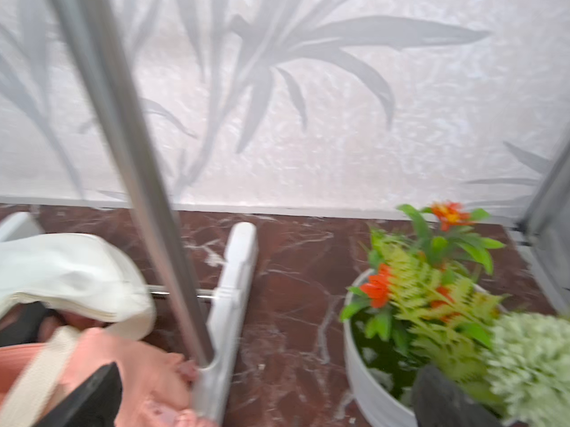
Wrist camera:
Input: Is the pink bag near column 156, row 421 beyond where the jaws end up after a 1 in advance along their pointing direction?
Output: yes
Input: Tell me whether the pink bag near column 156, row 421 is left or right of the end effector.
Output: left
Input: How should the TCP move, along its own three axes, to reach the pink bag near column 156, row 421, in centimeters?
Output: It's 8.2 cm to the left, 14.8 cm down and 7.1 cm forward in the gripper's frame.
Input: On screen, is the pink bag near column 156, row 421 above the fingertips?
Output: No.
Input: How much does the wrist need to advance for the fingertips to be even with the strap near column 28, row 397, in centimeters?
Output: Something like 7.5 cm.
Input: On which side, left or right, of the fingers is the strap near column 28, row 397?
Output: Easy: left.
